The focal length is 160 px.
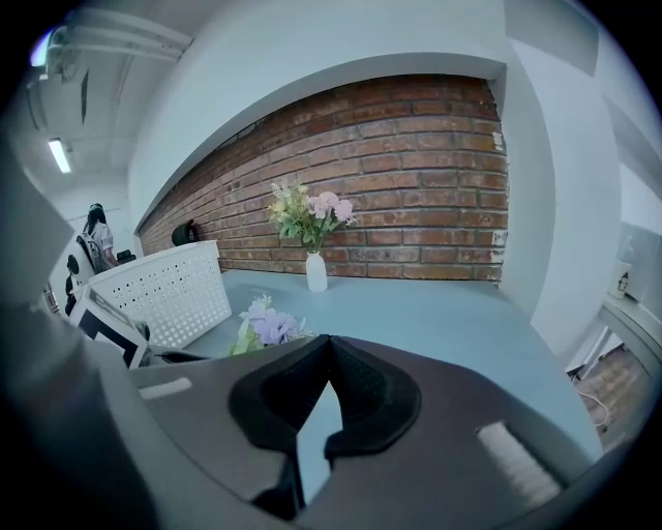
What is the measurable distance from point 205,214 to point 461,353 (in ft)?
4.141

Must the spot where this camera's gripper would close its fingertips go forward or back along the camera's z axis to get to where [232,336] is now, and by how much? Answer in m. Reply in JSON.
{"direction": "forward", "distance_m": 0.197}

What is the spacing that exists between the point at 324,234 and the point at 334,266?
0.174 m

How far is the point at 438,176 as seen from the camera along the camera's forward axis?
376mm

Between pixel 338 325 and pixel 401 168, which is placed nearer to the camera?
pixel 338 325

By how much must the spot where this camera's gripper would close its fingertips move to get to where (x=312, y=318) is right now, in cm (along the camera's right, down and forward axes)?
(-3.5, 9.1, 25.8)

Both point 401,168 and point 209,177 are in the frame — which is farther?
point 209,177

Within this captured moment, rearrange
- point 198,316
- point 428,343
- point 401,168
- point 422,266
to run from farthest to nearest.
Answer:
point 422,266 → point 401,168 → point 198,316 → point 428,343

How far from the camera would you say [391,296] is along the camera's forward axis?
16.40 inches

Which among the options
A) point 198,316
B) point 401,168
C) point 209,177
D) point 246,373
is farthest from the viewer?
point 209,177

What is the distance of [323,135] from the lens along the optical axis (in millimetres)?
455

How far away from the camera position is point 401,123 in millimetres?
362

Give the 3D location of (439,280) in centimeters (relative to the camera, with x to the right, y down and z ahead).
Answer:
(36.5, 7.0, 46.1)

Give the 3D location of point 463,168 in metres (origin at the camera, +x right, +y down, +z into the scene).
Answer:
(0.393, -0.267, 0.337)

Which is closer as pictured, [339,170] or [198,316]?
[198,316]

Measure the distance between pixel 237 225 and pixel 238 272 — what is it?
0.248m

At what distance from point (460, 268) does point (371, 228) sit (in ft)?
1.070

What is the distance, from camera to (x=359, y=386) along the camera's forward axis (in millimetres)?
71

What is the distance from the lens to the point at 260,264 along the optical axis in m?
0.734

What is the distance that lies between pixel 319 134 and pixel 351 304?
56.6cm

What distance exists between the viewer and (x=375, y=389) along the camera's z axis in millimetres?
59

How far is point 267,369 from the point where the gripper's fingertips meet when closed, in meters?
0.051

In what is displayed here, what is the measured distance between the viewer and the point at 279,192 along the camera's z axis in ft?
1.234

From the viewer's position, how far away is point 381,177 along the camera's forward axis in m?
0.439

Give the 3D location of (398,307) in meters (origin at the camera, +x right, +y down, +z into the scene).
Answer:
(0.172, 0.122, 0.364)

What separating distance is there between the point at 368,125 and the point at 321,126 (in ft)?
0.541

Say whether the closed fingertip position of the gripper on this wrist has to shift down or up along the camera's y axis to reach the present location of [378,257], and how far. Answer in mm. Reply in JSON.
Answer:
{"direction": "up", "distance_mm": 60}
